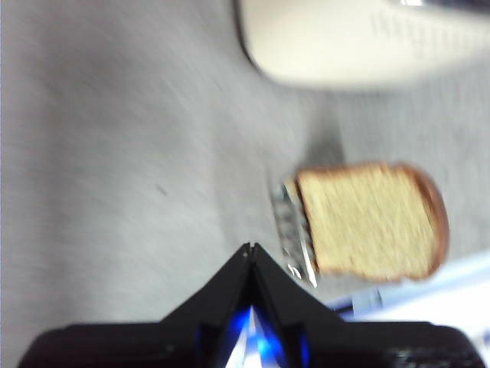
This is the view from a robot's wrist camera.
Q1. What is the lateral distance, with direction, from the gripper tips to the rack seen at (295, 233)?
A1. right by 47 mm

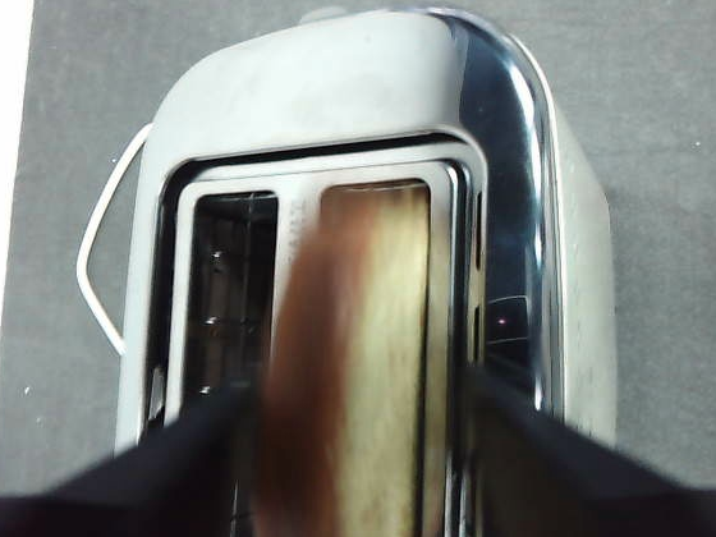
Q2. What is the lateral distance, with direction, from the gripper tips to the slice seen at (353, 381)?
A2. left by 2 mm

